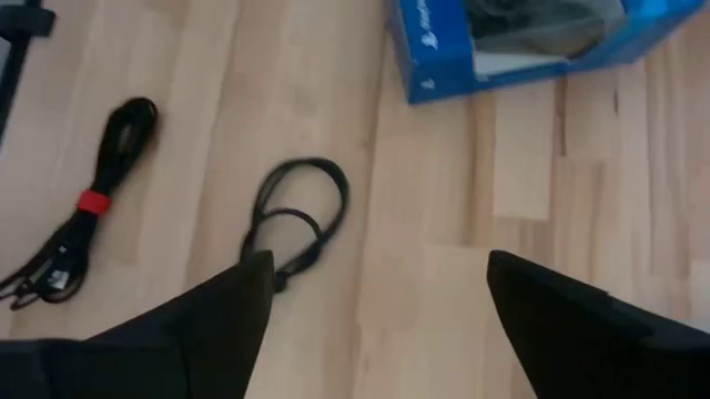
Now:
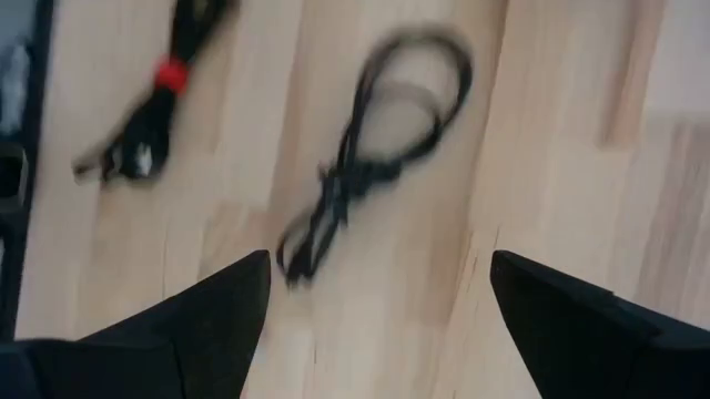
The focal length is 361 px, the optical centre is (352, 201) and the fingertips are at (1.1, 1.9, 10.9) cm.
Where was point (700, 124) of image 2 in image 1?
[539, 222]
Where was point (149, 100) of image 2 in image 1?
[73, 219]
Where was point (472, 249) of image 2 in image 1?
[362, 349]
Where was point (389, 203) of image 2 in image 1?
[283, 311]
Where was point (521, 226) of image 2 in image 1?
[404, 326]
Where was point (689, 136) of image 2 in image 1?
[532, 233]
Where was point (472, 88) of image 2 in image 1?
[350, 205]
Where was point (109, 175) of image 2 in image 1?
[23, 302]
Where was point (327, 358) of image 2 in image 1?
out of view
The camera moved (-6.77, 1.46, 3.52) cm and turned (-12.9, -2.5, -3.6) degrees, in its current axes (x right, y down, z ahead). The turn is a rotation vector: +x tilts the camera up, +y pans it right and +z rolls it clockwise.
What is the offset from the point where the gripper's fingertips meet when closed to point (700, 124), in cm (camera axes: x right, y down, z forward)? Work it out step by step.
Match in image 1: (539, 222)
Lens distortion: small
Without the rotation = (539, 222) rotated by (12.9, 2.5, 3.6) degrees = (562, 152)
Shift in x = 562 - 700 = -138 px
Pixels from centre = 562 - 352 = 210 px
Depth = (focal length * move right - pixels from centre * move ahead) / shift = (361 * (-6.77) - 210 * 3.52) / (-138) = (-2443.97 - 739.2) / (-138) = -3183.17 / (-138) = 23.1 cm
Right of the camera: about 22.6 cm
Down from the camera: about -5.0 cm
From the fingertips = (right, down, depth) - fingertips = (22.6, -5.0, 23.1) - (1.1, 1.9, 10.9) = (21.5, -6.9, 12.2) cm
Would the fingertips close on that exact spot? no
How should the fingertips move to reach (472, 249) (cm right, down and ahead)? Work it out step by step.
Match in image 1: (362, 349)
Lens distortion: small
Without the rotation = (362, 349) rotated by (12.9, 2.5, 3.6) degrees = (370, 262)
Shift in x = 370 - 472 = -102 px
Pixels from centre = 370 - 352 = 18 px
Depth = (focal length * move right - pixels from centre * move ahead) / shift = (361 * (-6.77) - 18 * 3.52) / (-102) = (-2443.97 - 63.36) / (-102) = -2507.33 / (-102) = 24.6 cm
Right of the camera = (x - centre x) * depth / focal length = (472 - 352) * 24.6 / 361 = 8.2 cm
Down from the camera = (y - centre y) * depth / focal length = (249 - 201) * 24.6 / 361 = 3.3 cm
From the fingertips = (right, down, depth) - fingertips = (8.2, 3.3, 24.6) - (1.1, 1.9, 10.9) = (7.1, 1.4, 13.7) cm
Would the fingertips close on that exact spot? no
